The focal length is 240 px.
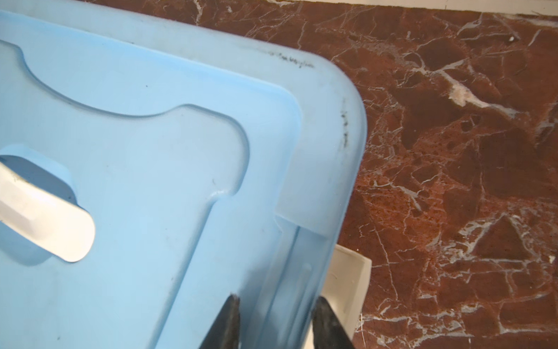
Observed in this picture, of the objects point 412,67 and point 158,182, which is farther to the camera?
point 412,67

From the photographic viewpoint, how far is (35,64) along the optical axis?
0.498ft

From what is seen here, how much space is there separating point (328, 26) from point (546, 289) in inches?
13.59

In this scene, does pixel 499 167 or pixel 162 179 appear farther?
pixel 499 167

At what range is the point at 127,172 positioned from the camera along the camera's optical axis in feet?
0.43

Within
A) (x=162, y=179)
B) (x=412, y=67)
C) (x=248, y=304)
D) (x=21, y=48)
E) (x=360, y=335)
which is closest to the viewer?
(x=248, y=304)

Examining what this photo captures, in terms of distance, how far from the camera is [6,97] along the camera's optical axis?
0.15 metres

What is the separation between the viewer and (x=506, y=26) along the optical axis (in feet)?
0.89

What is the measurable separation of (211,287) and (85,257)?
7.9 cm

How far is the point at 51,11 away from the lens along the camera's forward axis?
146 mm

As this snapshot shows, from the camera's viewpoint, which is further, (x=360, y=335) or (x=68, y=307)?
(x=360, y=335)

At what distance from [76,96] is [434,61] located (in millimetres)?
345

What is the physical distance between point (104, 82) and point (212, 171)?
88mm

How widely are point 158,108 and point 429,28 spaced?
32.2 centimetres

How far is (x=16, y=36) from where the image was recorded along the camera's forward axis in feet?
0.51

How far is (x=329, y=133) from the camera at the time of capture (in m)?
0.10

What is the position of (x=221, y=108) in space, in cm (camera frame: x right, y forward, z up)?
(-3.0, 12.1, 3.2)

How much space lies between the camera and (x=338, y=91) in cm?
10.3

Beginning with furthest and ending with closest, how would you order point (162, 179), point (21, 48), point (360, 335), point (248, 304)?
point (360, 335)
point (21, 48)
point (162, 179)
point (248, 304)

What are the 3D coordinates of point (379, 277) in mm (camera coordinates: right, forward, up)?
(103, 248, -98)

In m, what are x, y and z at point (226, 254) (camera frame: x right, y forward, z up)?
(-0.025, 0.111, -0.035)

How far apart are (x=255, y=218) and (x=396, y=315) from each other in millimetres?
212

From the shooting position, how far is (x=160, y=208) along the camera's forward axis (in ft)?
0.40
